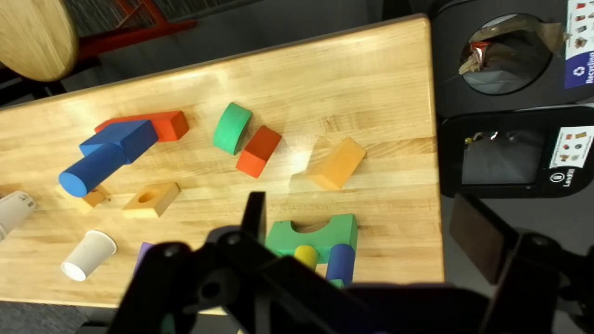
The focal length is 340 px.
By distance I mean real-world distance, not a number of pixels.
[request] How far off is point (x=538, y=183) from point (x=203, y=57)?
[reply] Just about 55.0 in.
[request] By what amount is point (x=115, y=296) deeper than point (x=403, y=43)?
[reply] Close to 19.9 in.
[request] Camera-to-point (x=531, y=73) range?
[reply] Roughly 34.0 in.
[request] Would you say point (x=538, y=183) is behind point (x=400, y=121), depth-wise, from the camera's view?
[reply] yes
